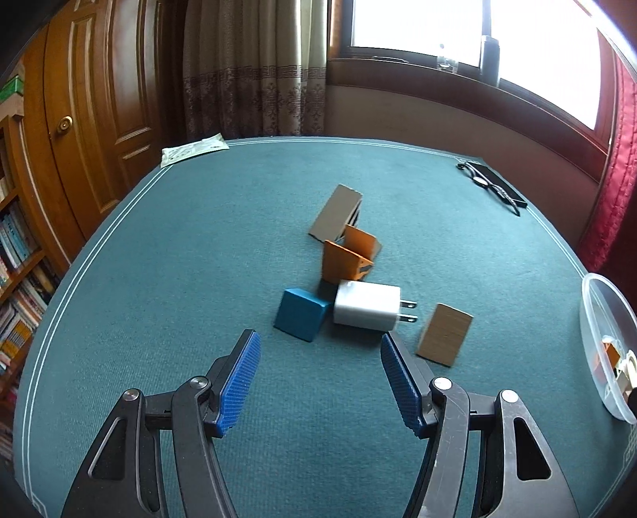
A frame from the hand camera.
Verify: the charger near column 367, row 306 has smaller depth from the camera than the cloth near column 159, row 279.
yes
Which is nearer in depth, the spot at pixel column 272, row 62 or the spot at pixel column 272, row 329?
the spot at pixel column 272, row 329
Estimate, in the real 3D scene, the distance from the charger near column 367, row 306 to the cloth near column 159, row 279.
approx. 180 mm
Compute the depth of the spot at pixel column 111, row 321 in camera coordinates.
approx. 152 mm
